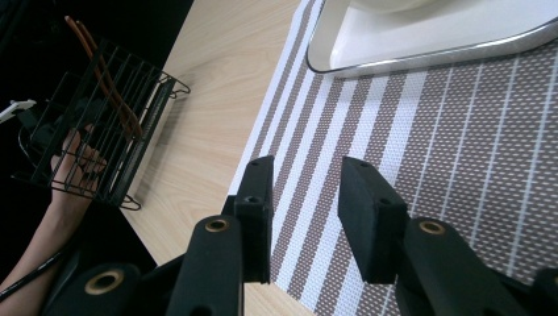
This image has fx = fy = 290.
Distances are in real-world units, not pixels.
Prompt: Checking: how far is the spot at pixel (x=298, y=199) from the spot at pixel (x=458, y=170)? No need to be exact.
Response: ~9 centimetres.

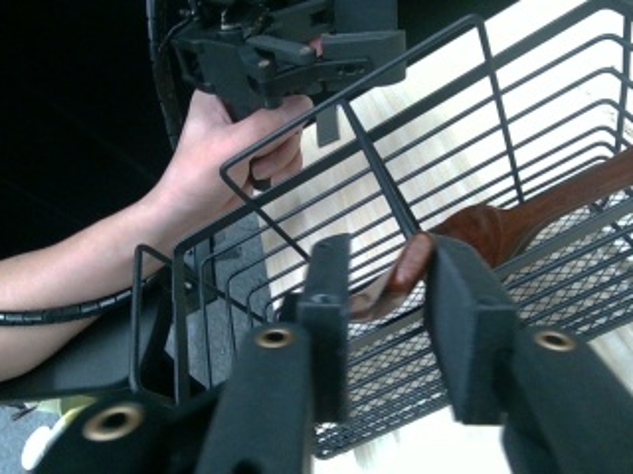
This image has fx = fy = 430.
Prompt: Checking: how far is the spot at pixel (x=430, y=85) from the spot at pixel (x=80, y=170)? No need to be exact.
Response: ~99 centimetres.

